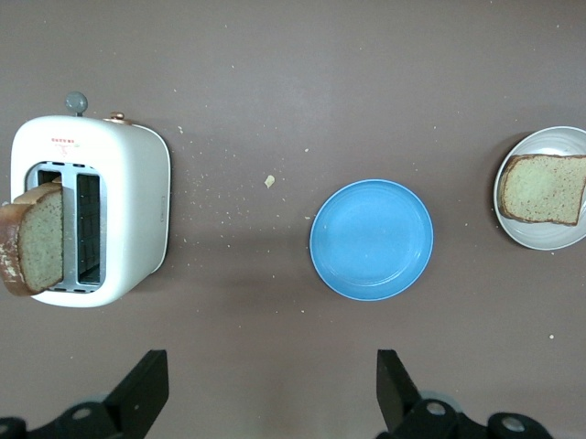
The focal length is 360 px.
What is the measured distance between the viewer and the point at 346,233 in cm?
57.7

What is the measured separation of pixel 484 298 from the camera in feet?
2.019

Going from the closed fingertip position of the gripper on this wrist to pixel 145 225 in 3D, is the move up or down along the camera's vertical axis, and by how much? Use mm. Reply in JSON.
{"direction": "up", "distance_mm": 60}

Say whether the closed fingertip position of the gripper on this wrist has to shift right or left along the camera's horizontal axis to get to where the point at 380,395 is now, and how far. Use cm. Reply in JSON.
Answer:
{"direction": "right", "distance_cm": 4.4}

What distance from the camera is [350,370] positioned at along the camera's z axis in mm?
627

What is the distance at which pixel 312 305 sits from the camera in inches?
23.69

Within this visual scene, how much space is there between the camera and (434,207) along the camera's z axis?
58.2cm

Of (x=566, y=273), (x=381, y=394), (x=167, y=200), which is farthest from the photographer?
(x=566, y=273)

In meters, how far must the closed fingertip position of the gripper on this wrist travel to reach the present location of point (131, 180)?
0.321

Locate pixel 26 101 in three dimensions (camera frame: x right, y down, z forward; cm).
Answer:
(-40.0, -18.0, 52.2)

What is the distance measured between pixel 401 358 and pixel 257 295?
0.280 m

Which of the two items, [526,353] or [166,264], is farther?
[526,353]

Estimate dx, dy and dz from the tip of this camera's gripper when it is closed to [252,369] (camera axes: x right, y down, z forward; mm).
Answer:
(-66, 192, 453)

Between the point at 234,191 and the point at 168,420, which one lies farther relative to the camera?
the point at 168,420

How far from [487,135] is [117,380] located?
0.742 metres

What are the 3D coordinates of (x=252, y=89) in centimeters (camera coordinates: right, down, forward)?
(-6.6, -20.3, 53.5)

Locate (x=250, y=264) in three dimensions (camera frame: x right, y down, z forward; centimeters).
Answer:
(-7.5, 6.8, 58.4)

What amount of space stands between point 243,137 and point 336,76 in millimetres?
170

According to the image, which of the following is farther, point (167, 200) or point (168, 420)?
point (168, 420)

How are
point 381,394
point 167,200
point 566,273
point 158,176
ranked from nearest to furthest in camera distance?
point 381,394, point 158,176, point 167,200, point 566,273

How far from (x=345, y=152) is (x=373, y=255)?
17.4 cm

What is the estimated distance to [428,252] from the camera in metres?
0.570

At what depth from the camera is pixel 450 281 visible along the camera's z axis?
23.88 inches

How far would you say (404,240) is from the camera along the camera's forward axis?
1.908ft

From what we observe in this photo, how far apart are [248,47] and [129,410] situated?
52.1 cm

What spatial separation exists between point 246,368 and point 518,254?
50.9cm

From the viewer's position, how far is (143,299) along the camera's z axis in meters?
0.585
